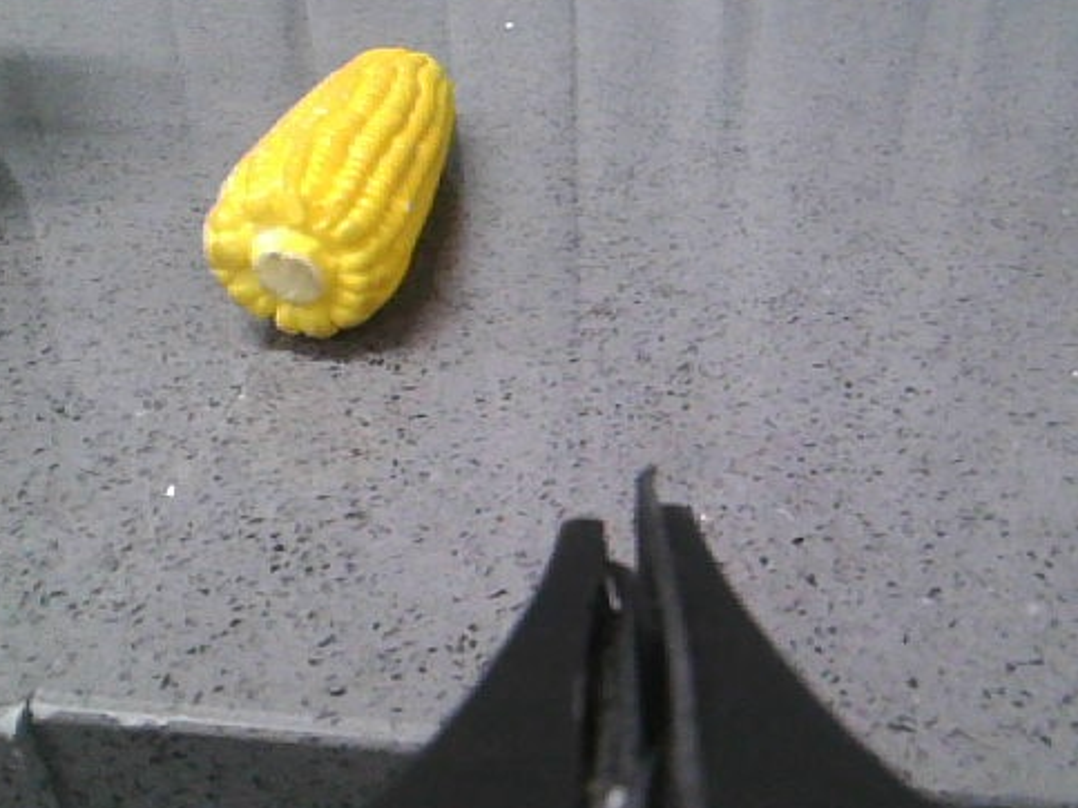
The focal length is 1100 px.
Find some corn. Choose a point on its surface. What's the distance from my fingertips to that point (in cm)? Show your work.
Where the fingertips would meet: pixel (637, 599), depth ≈ 11.7 cm
Corn: pixel (320, 210), depth ≈ 27.0 cm
Forward = object depth - fingertip depth = 27.0 - 11.7 = 15.3 cm
Right of the fingertips ≈ -7.4 cm
Down from the fingertips ≈ -5.3 cm
Straight-line distance = √(forward² + right² + down²) = √(15.3² + (-7.4)² + (-5.3)²) = 17.8 cm
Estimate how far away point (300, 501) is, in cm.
23.7
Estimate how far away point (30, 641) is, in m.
0.203
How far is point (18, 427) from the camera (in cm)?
25.9
